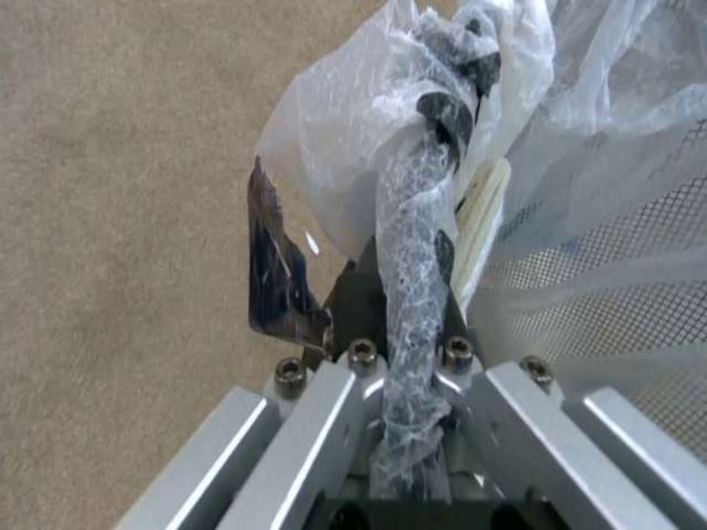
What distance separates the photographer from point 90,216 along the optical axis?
39.3 centimetres

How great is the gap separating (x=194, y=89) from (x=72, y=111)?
0.140m

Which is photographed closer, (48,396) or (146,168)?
(48,396)

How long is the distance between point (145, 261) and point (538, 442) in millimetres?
418

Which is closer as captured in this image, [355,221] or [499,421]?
[499,421]

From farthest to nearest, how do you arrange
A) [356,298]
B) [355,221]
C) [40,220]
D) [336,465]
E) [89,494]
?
1. [40,220]
2. [89,494]
3. [355,221]
4. [356,298]
5. [336,465]

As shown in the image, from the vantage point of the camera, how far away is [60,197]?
1.281ft

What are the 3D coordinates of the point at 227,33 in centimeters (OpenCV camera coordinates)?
(-18.6, -25.7, 52.2)

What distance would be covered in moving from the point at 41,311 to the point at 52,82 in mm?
221

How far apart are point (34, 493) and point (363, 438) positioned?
36.9cm

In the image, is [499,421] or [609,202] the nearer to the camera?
[499,421]

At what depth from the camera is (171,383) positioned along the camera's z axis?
1.191ft

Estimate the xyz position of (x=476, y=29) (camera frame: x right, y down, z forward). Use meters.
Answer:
(0.043, -0.063, 0.127)

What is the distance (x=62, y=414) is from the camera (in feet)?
1.087

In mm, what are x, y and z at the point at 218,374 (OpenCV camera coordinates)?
(-143, 83, 378)

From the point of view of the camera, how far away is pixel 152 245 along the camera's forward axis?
40.0 cm

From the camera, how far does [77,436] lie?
330 mm

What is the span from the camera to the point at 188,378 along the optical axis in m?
0.369

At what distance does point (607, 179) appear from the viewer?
18.7 centimetres

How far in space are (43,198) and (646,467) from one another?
512 millimetres

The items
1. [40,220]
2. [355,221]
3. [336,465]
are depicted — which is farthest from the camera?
[40,220]

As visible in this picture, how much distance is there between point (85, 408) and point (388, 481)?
0.362 meters

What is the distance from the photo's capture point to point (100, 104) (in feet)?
1.432
